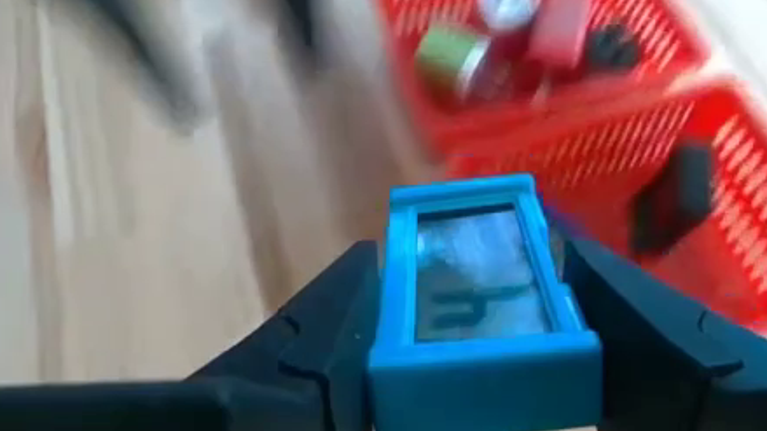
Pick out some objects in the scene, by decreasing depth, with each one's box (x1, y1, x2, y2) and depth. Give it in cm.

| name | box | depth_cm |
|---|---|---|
| small black object | [585, 23, 639, 72] | 30.7 |
| green cylinder | [416, 24, 491, 99] | 30.4 |
| small black object | [631, 143, 713, 255] | 23.6 |

